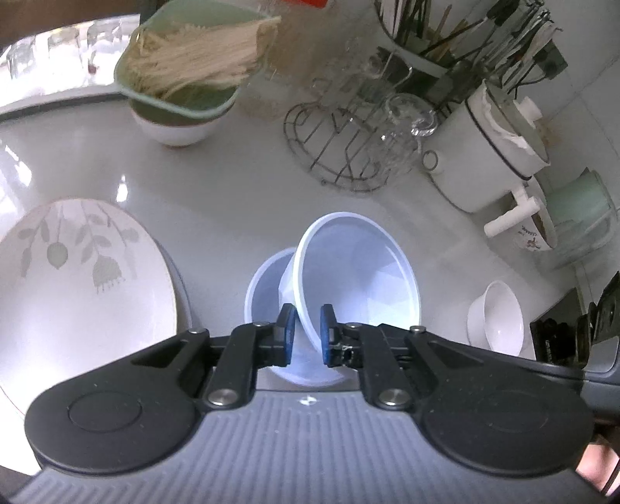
Which is farther out, the pale blue bowl seen at (x=360, y=271) or the handle seen at (x=511, y=218)? The handle
closer to camera: the utensil holder seen at (x=426, y=35) or the leaf-patterned plate seen at (x=78, y=287)? The leaf-patterned plate
Which one is farther, camera-wise: the surface at (x=227, y=38) or the white bowl seen at (x=497, y=314)? The white bowl seen at (x=497, y=314)
Estimate how far from the lens the surface at (x=352, y=118) is. In inches, please. 16.2 in
How much further from the camera does the surface at (x=364, y=30) appear to be than the surface at (x=259, y=60) (inches)? 5.8 in
Q: distance between the pale blue bowl seen at (x=360, y=271) and the surface at (x=192, y=437) (inches)? 7.5 in
What distance separates the leaf-patterned plate seen at (x=78, y=287) from the handle seen at (x=511, y=218) (inches)? 22.0 in
Which is farther from the spot the photo was taken from, the surface at (x=294, y=172) or the surface at (x=192, y=437)? The surface at (x=294, y=172)
